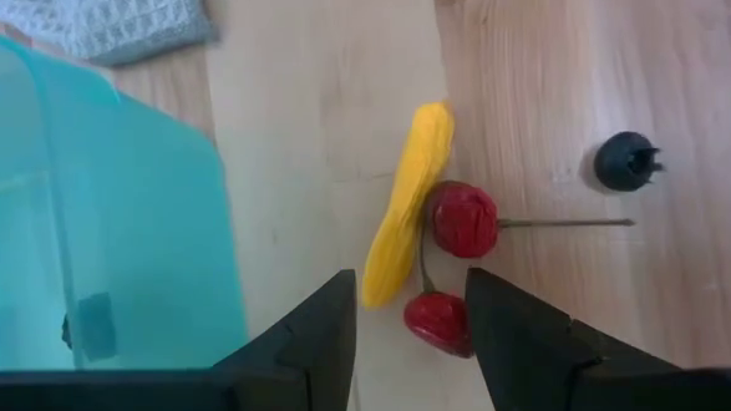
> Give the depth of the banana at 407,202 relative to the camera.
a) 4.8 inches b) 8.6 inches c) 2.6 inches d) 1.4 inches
a)
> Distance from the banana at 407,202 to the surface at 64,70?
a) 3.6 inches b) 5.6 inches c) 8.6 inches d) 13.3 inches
a)
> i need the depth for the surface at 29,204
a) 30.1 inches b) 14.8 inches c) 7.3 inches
c)
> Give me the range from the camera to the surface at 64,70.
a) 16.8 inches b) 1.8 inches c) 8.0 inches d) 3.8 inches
d)
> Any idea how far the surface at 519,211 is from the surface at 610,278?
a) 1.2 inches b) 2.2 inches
a)
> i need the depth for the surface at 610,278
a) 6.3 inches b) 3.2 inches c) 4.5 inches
c)
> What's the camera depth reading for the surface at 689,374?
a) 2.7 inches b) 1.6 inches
b)
